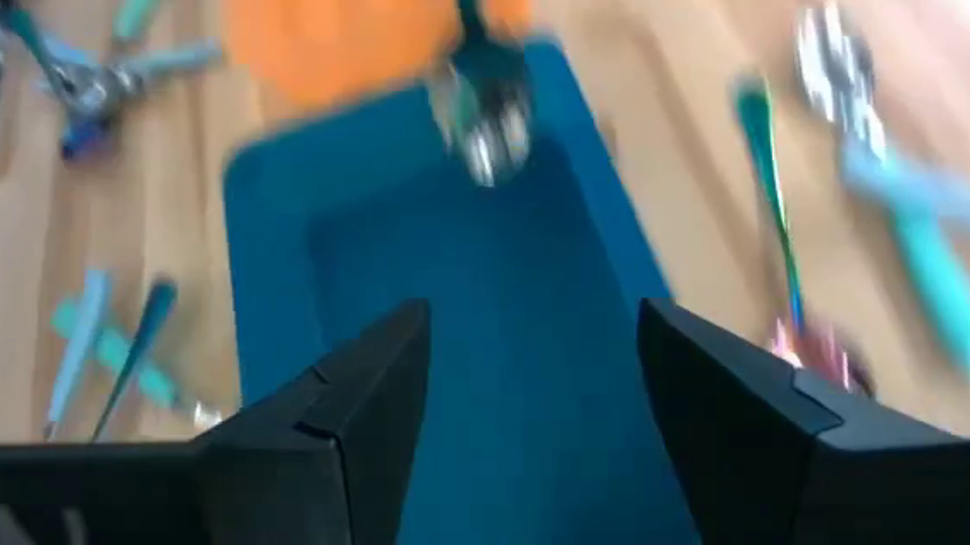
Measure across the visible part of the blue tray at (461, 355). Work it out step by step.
Physical span ≈ 18.9 cm
Edges: (238, 337), (665, 285)
Span in the image = √((665 − 238)² + (337 − 285)²) = 430 px
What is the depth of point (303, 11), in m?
0.416
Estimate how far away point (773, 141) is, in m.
0.301
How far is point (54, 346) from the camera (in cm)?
34.9
